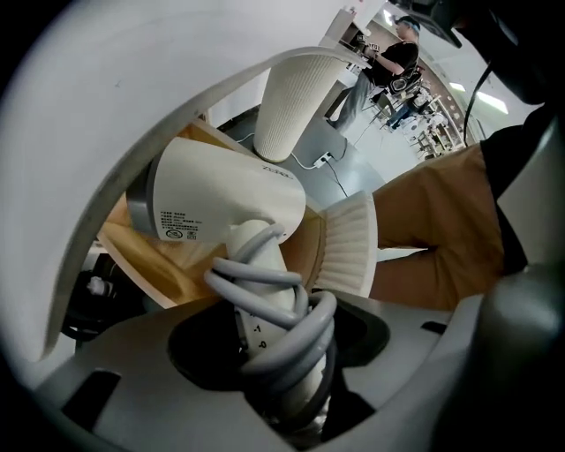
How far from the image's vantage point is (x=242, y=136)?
2.362 feet

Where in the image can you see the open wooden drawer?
[154, 260]

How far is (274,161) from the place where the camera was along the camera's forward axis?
748 mm

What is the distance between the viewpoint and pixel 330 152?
93.8cm

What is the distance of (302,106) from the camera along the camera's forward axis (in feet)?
1.412

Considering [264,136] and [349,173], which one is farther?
[349,173]

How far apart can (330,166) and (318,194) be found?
28.8cm

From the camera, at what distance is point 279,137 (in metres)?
0.583

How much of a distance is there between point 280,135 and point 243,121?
1.331ft

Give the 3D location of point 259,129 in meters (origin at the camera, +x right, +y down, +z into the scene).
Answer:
(-0.107, -0.486, 0.573)

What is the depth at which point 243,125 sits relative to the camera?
0.736 meters

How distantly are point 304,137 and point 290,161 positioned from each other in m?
0.297

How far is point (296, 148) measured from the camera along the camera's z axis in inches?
33.00

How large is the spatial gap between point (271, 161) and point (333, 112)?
132.1 centimetres

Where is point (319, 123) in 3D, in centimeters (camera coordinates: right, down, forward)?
(33.3, -91.6, 97.9)

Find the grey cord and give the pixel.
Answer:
(288, 322)

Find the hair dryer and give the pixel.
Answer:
(221, 199)

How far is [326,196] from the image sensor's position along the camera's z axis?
0.835m
